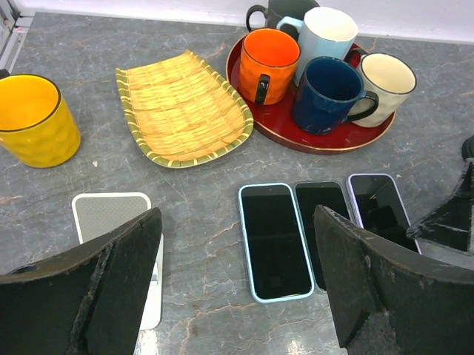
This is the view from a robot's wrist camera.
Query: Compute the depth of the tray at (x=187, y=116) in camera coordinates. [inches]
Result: Somewhere near 17.5 inches.
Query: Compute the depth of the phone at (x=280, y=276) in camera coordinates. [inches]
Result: Somewhere near 13.5 inches.
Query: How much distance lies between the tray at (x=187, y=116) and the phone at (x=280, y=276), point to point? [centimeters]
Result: Around 26.8 centimeters.
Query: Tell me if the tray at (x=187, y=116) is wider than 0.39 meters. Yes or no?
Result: No
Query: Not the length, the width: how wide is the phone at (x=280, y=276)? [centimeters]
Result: Just about 7.5 centimeters.
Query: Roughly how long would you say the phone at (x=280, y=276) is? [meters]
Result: That's around 0.148 meters.
